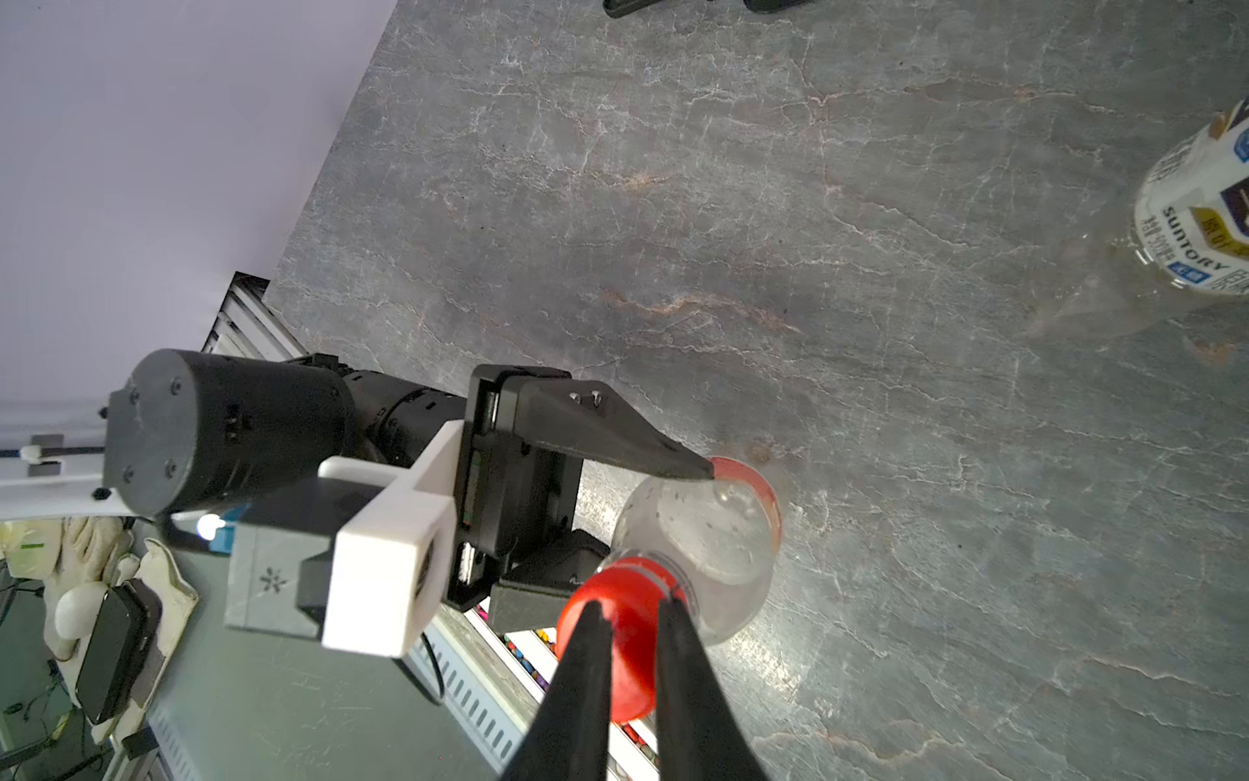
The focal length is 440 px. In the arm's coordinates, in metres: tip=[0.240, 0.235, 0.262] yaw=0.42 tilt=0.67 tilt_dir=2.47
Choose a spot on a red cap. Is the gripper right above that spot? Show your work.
Red cap: pixel (630, 649)
Spot straight below the gripper: (631, 628)
Gap right in the image ≈ 0.000 m
Gap up in the image ≈ -0.004 m
Image right, in the arm's axes = (cos(yaw), sin(yaw)) = (cos(0.42), sin(0.42)) = (0.913, 0.408)
Image up, in the arm's axes = (-sin(yaw), cos(yaw)) = (-0.408, 0.913)
Move = gap right × image right + gap up × image up = 0.000 × (0.913, 0.408) + (-0.004) × (-0.408, 0.913) = (0.002, -0.004) m
Goal = tip + move = (0.240, 0.235) + (0.002, -0.004) = (0.242, 0.231) m
Length of the move = √(0.002² + (-0.004)²) = 0.004 m
Lined up (within 0.02 m)? 0.004 < 0.02, so yes
